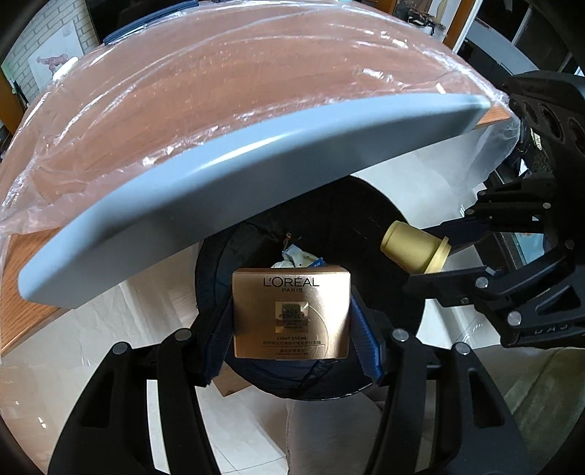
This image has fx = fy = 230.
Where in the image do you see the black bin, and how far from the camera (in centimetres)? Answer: column 359, row 234, 29.5 centimeters
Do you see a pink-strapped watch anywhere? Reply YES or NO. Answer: NO
